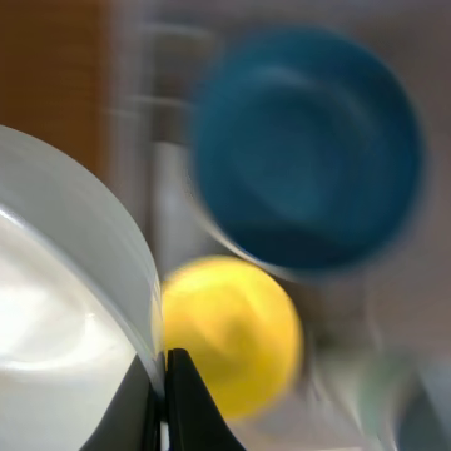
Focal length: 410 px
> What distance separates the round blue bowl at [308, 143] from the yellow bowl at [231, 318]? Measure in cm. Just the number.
16.9
